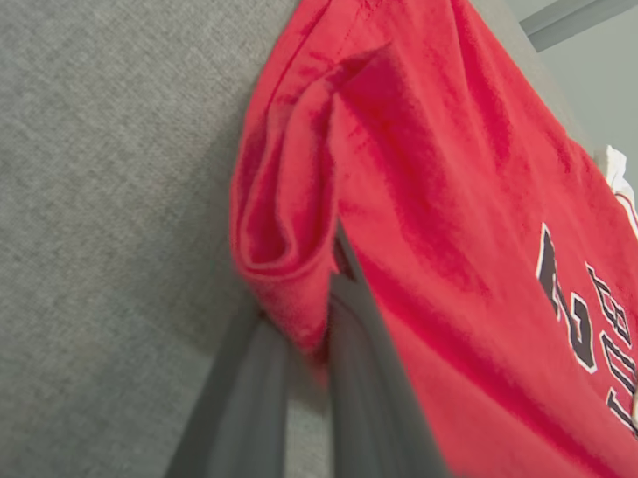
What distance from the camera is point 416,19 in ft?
0.55

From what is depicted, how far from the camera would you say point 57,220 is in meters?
0.09

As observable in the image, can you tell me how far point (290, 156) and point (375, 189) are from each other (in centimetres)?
3.7

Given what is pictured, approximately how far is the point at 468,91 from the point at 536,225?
0.07 m

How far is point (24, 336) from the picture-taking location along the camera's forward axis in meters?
0.08

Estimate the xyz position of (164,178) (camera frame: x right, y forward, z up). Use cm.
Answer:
(-3.7, 10.0, 1.5)

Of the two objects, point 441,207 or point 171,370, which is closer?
point 171,370

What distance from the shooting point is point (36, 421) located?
3.20 inches

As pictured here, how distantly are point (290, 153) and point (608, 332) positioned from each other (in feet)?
0.80

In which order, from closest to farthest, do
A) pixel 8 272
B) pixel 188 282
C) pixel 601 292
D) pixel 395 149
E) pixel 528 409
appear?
pixel 8 272, pixel 188 282, pixel 395 149, pixel 528 409, pixel 601 292

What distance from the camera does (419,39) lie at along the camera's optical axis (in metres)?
0.17

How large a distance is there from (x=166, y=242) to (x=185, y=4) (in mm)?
66

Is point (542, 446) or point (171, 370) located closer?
point (171, 370)

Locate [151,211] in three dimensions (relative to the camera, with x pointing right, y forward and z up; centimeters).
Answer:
(-3.9, 9.8, 0.6)

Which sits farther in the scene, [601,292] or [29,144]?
[601,292]

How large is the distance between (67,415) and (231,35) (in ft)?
0.34

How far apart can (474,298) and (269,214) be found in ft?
0.29

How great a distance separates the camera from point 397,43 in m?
0.16

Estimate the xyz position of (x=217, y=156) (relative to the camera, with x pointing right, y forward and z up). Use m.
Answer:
(-0.027, 0.110, 0.022)

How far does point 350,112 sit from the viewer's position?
0.13 meters

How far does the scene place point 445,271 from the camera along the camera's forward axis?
145 mm

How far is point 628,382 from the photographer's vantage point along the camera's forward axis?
0.878 feet

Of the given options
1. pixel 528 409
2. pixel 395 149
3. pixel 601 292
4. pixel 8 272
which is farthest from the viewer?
pixel 601 292
